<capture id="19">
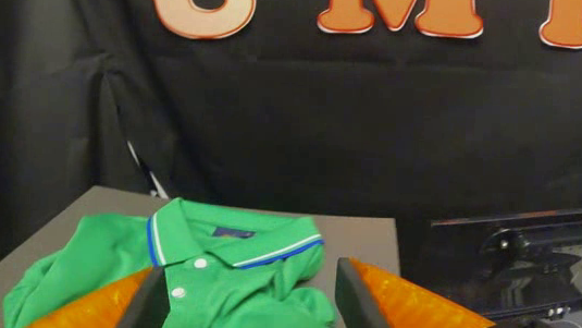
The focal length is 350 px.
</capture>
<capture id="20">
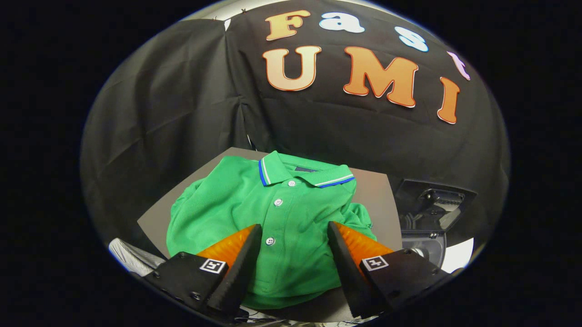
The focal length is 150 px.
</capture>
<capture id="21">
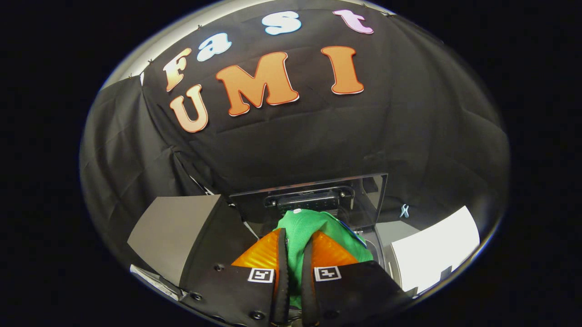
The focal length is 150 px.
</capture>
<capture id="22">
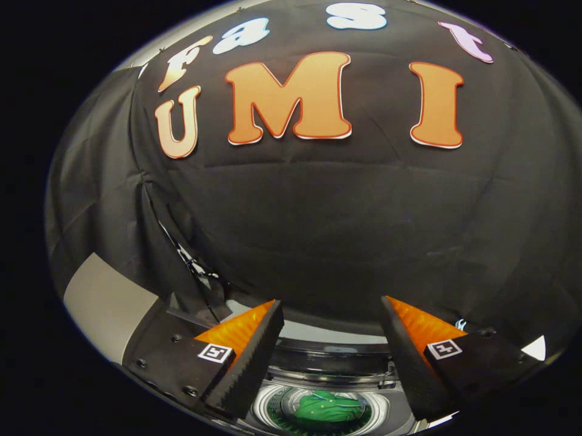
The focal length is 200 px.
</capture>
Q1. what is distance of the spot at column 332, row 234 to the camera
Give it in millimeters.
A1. 606 millimetres.

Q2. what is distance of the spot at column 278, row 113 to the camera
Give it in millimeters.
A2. 467 millimetres.

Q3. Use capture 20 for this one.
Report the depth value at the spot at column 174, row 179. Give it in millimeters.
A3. 547 millimetres.

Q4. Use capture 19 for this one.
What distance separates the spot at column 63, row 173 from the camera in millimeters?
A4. 792 millimetres.

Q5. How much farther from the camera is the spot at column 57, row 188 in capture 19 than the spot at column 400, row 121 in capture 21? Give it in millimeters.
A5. 168 millimetres.

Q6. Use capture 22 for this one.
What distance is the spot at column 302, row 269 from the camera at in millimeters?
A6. 728 millimetres.

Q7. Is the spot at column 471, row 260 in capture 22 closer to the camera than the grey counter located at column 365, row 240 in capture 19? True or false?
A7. False.

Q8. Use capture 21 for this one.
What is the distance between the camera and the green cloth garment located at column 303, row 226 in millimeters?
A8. 121 millimetres.

